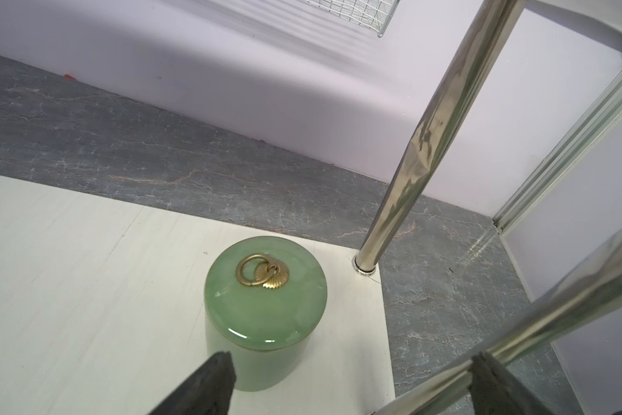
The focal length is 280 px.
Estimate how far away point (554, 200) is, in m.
0.578
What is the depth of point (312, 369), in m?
0.243
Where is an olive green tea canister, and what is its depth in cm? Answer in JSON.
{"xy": [265, 289], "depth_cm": 17.6}
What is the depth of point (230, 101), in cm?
52.3
